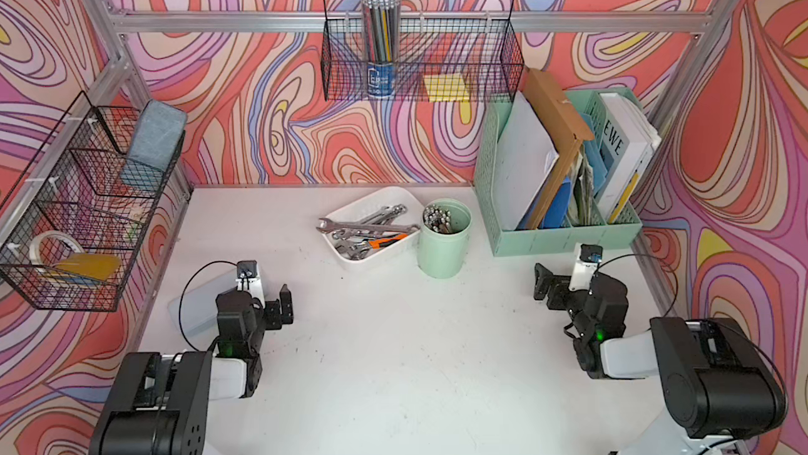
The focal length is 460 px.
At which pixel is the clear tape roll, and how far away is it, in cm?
(34, 257), 66.7 cm
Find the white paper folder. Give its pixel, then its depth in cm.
(527, 154), 97.1 cm
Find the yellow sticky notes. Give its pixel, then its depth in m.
(448, 85), 0.922 m
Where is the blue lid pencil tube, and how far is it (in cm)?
(379, 47), 79.3 cm
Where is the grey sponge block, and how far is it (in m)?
(158, 135), 0.825 m
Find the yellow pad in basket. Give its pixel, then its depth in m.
(97, 266), 0.685 m
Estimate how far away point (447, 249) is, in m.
0.96
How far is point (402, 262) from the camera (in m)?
1.07
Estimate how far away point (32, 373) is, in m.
0.73
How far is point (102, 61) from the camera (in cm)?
91.2
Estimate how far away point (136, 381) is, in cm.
48.8
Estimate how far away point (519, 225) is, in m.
1.05
